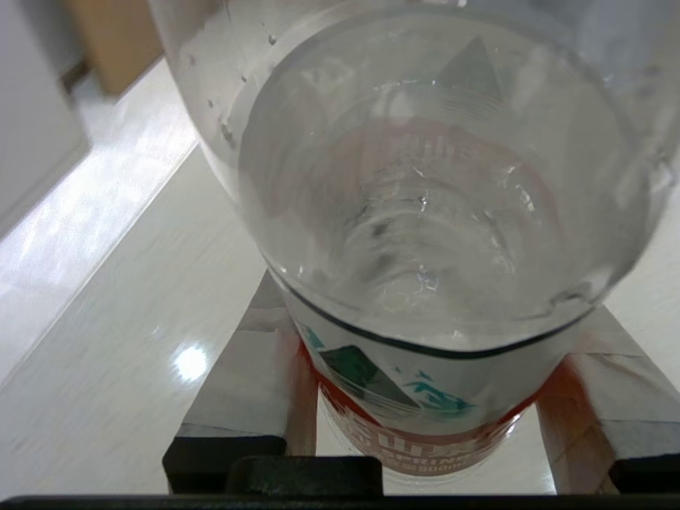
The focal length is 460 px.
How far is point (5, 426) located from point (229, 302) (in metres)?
0.162

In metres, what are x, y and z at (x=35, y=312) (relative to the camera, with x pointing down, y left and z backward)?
(0.146, 0.775, -1.224)

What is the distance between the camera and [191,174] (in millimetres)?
461

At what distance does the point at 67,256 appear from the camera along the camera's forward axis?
1327 millimetres

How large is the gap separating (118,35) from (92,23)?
0.127 m

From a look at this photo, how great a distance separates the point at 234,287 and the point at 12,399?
16.3 centimetres

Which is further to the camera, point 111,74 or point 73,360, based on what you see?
point 111,74

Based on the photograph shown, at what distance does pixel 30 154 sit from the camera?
1.304 m

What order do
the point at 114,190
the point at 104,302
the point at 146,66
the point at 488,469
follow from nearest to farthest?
the point at 488,469 < the point at 104,302 < the point at 114,190 < the point at 146,66

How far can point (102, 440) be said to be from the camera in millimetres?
308

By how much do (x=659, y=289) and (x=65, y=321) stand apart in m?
0.498

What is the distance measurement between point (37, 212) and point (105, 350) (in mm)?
1238

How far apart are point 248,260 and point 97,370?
13.9 cm

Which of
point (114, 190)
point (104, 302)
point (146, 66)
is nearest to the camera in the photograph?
point (104, 302)

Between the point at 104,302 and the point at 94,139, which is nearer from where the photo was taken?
the point at 104,302

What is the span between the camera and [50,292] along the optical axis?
4.137ft

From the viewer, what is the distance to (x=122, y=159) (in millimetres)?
1553

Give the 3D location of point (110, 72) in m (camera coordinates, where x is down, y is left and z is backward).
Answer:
(-0.621, 0.779, -1.625)

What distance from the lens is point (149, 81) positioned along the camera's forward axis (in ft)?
5.895

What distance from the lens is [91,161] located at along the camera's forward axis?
5.048 feet

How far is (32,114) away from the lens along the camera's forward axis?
1283 millimetres

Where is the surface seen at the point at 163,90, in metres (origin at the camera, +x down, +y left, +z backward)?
(-0.613, 0.654, -1.767)

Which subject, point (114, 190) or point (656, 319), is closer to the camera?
point (656, 319)
